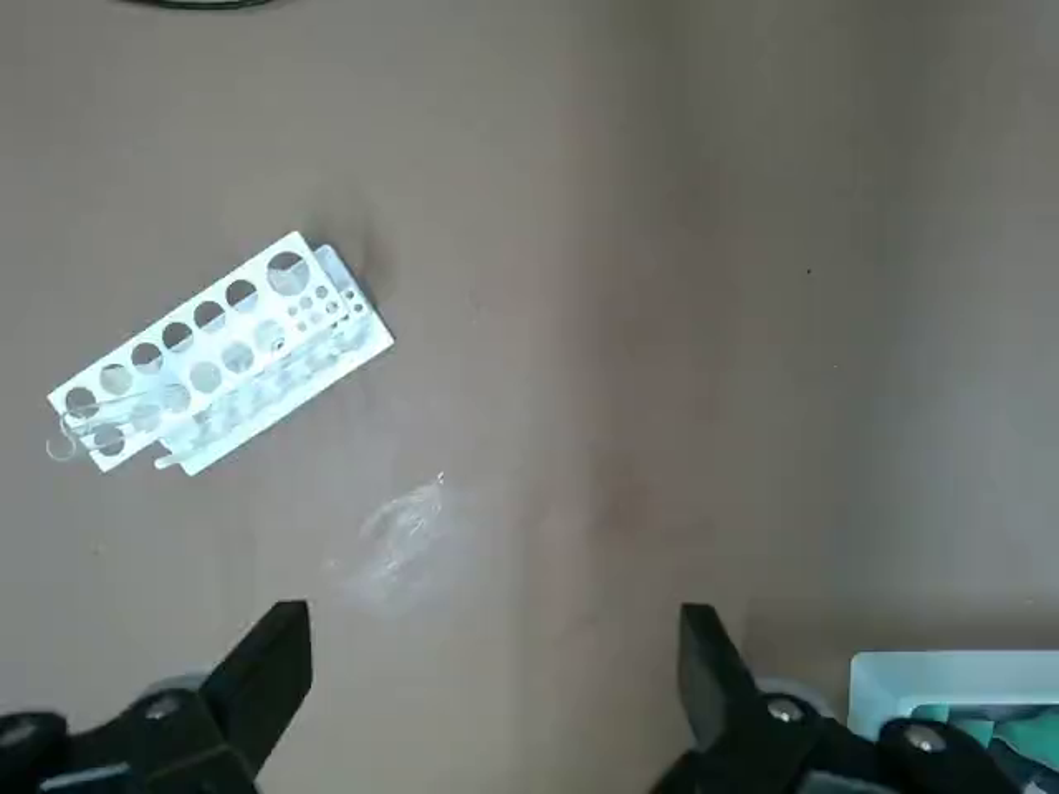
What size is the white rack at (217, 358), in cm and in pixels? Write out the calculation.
Physical size ≈ 24.1 cm
Opposite edges: (89, 456), (355, 279)
Apparent size = √((355 − 89)² + (456 − 279)²) = 320 px
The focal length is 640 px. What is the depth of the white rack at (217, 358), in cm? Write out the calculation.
Depth = focal length × physical size / apparent size = 640 × 24.1 / 320 = 48.2 cm
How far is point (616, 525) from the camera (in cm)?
59.2
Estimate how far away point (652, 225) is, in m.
0.556
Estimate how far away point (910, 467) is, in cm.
59.3
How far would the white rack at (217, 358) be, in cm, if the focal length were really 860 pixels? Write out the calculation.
Depth = focal length × physical size / apparent size = 860 × 24.1 / 320 = 64.8 cm
